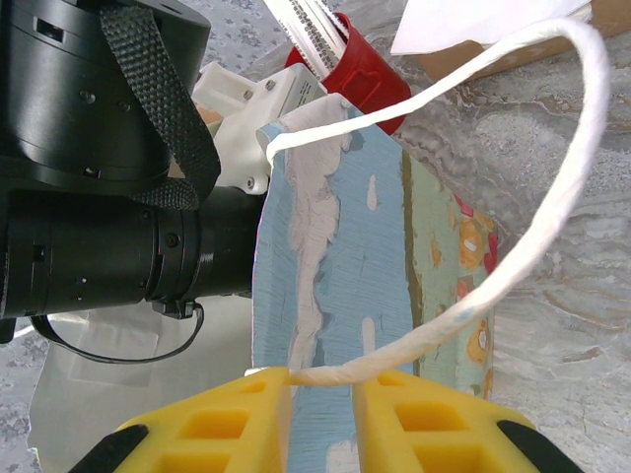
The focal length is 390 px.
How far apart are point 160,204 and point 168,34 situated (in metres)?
0.059

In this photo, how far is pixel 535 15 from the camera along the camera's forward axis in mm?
313

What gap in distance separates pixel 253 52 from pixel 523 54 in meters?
0.563

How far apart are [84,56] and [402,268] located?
0.149 metres

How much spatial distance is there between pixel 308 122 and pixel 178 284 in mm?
86

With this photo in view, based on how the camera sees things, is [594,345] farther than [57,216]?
Yes

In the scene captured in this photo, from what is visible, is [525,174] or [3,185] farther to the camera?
[525,174]

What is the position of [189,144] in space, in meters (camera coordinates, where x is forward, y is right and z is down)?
(0.125, -0.041, -0.030)

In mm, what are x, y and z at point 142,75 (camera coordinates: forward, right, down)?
(105, -48, -45)

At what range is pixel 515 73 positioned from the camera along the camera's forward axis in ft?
1.180

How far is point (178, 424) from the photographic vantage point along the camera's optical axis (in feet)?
0.214

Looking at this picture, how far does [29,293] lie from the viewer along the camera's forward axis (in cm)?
12.7

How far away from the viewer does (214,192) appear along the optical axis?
7.06 inches

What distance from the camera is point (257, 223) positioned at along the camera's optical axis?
186 millimetres

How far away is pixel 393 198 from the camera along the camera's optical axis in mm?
188

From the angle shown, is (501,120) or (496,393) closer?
(496,393)

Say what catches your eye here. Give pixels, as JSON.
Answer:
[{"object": "white twisted handle", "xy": [582, 148]}]

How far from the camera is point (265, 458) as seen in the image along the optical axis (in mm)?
60
